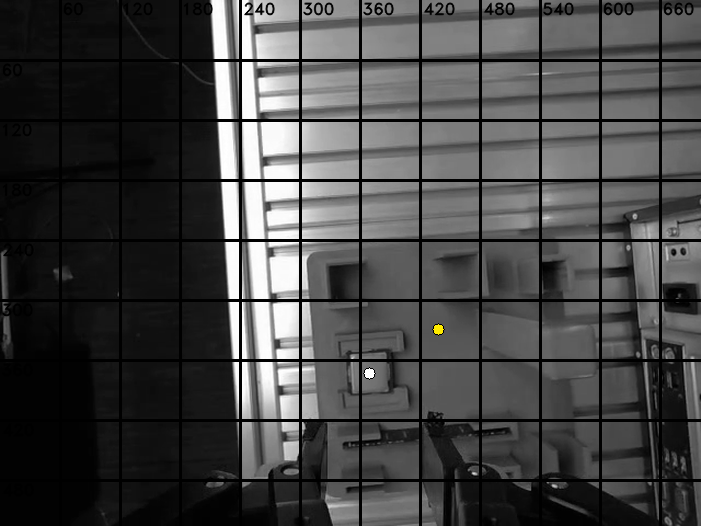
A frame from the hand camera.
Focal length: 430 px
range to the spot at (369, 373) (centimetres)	35
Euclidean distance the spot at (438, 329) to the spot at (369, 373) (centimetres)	7
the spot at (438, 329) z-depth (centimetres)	37
